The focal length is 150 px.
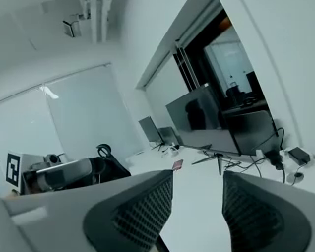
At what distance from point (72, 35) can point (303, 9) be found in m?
3.064

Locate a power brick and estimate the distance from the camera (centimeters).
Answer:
(300,154), 38.8 centimeters

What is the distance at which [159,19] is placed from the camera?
1.074 meters

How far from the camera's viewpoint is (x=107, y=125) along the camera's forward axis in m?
2.482

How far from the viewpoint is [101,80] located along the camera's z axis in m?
2.467

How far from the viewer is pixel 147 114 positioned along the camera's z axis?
2644 millimetres

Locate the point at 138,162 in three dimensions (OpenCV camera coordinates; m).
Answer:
(-0.240, 0.450, 1.861)

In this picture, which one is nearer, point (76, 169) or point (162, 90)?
point (76, 169)

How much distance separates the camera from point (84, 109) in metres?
2.391

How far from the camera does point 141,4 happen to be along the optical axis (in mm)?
1281

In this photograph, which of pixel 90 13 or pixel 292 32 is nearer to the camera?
pixel 292 32

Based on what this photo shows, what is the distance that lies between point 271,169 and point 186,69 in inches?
45.70

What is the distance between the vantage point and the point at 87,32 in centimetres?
231.8

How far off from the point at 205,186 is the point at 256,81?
0.726 meters

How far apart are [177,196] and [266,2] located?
3.317 feet

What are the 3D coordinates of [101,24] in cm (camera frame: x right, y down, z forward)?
(-94.8, -152.6, 201.1)

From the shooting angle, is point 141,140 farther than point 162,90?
Yes

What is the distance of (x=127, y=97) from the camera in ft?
8.395
